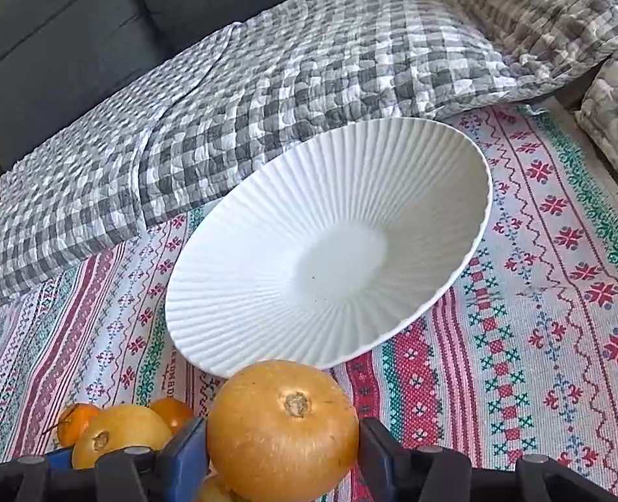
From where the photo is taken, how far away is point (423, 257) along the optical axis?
0.25 m

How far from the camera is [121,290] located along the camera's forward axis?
1.368ft

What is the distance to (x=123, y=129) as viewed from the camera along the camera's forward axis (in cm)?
58.0

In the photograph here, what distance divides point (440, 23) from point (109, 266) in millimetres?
416

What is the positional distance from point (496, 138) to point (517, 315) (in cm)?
17.1

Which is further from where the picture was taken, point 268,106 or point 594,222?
point 268,106

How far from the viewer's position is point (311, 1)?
0.70 m

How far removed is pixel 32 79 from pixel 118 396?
97.9cm

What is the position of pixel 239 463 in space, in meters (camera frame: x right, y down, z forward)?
(-0.018, 0.057, 0.121)

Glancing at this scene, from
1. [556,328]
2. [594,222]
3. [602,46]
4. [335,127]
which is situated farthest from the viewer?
[335,127]

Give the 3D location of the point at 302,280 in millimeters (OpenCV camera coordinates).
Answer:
(-4, 19, 314)

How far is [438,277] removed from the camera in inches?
8.50

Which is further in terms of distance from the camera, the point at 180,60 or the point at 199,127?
the point at 180,60

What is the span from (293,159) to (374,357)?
0.19 metres

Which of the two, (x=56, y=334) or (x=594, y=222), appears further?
(x=56, y=334)

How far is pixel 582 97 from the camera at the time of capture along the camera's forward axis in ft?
0.97

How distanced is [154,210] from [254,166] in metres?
0.12

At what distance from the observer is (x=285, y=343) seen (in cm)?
25.1

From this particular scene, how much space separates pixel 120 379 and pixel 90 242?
8.36 inches

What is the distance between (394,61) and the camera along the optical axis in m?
0.38

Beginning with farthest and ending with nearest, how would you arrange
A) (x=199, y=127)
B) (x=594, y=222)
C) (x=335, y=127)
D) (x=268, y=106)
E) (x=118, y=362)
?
1. (x=199, y=127)
2. (x=268, y=106)
3. (x=335, y=127)
4. (x=118, y=362)
5. (x=594, y=222)

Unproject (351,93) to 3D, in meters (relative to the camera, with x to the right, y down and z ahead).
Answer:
(0.036, -0.130, 0.384)

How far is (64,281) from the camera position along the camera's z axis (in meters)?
0.50
